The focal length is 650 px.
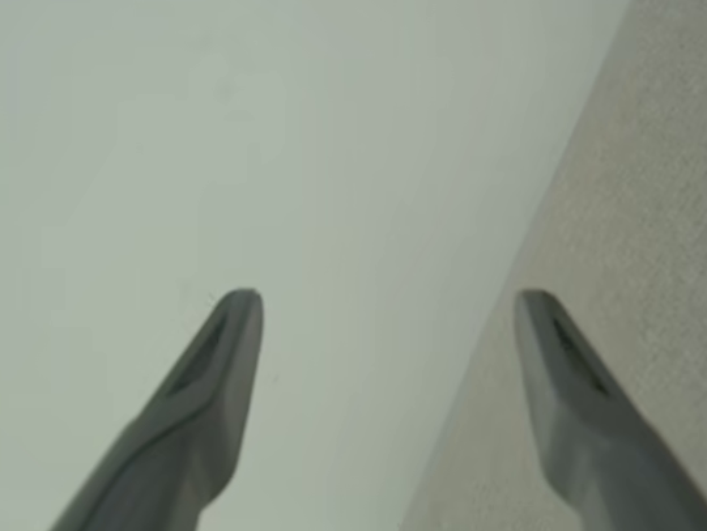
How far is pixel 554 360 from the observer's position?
87mm

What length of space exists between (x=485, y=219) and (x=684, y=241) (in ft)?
1.422

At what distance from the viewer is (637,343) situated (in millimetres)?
263

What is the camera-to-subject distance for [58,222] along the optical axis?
2.359ft

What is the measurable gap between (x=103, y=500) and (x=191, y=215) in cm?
64.8

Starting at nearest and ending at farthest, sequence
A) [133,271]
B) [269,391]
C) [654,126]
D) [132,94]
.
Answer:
[654,126] < [132,94] < [133,271] < [269,391]

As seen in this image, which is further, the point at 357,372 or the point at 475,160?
the point at 357,372

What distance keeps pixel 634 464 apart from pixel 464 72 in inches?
22.20

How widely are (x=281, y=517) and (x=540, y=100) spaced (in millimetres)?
735

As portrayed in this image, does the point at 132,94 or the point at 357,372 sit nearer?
the point at 132,94

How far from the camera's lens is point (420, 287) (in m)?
0.730

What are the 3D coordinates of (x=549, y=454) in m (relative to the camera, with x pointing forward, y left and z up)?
(0.083, -0.026, -0.025)

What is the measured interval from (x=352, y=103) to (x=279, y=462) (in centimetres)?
54.2

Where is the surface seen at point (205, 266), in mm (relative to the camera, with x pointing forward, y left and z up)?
(735, 168, -1)

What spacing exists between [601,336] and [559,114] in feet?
1.211

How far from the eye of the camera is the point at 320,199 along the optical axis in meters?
0.675

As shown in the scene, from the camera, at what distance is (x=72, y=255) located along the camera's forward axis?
0.742m

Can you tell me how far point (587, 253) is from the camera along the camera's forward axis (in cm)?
33.1

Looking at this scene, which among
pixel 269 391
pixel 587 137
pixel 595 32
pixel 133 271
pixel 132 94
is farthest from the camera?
pixel 269 391

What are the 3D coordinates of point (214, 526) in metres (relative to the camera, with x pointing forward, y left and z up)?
(1.013, 0.220, -0.414)

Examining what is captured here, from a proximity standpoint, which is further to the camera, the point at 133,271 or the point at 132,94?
the point at 133,271

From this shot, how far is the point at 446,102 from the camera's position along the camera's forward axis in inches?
23.99

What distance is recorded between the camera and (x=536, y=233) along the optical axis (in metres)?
0.434
